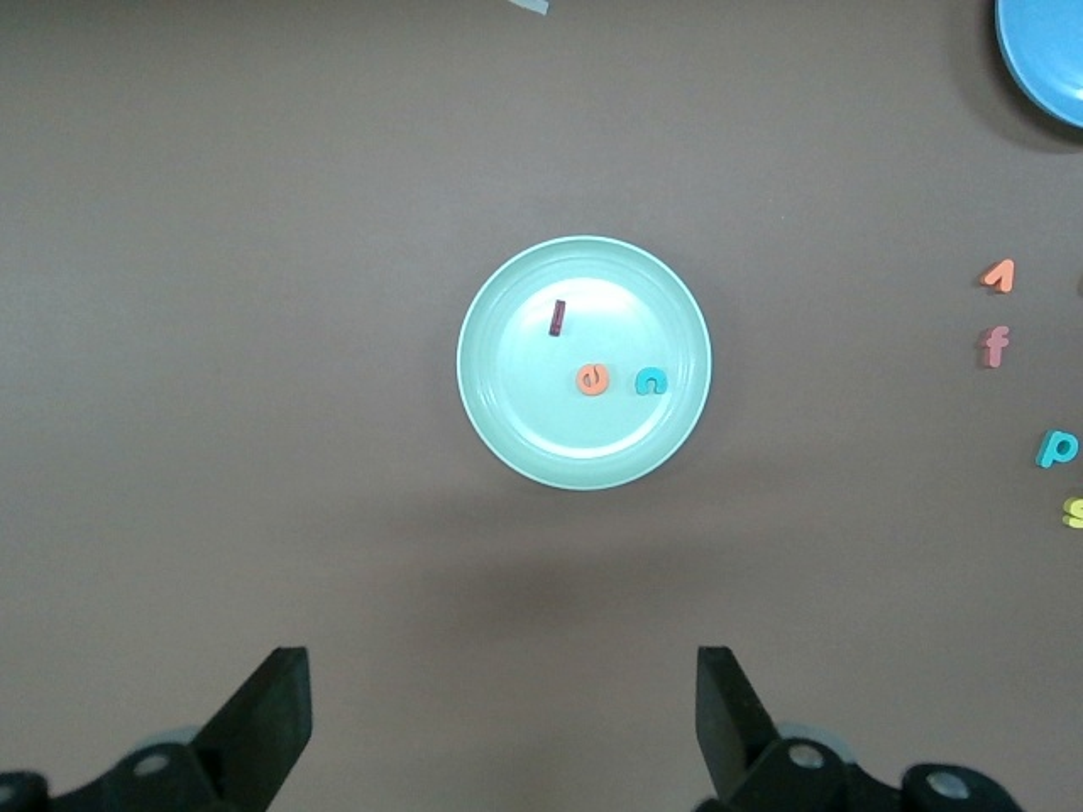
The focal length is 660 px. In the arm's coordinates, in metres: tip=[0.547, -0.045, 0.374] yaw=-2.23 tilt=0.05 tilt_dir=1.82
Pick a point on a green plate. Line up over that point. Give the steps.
Green plate: at (633, 320)
Spot straight below the gripper: (549, 430)
Gap right in the image ≈ 0.068 m
Gap up in the image ≈ 0.087 m
Image right, in the arm's axes = (cos(yaw), sin(yaw)) = (cos(-2.23), sin(-2.23)) = (-0.612, -0.790)
Image up, in the arm's axes = (-sin(yaw), cos(yaw)) = (0.790, -0.612)
Move = gap right * image right + gap up * image up = 0.068 * (-0.612, -0.790) + 0.087 * (0.790, -0.612) = (0.027, -0.107) m
New position = tip + move = (0.547, -0.045) + (0.027, -0.107) = (0.574, -0.152) m
Length of the move = sqrt(0.027^2 + (-0.107)^2) = 0.110 m
Lined up to begin with (within 0.02 m)? 0.110 >= 0.02, so no
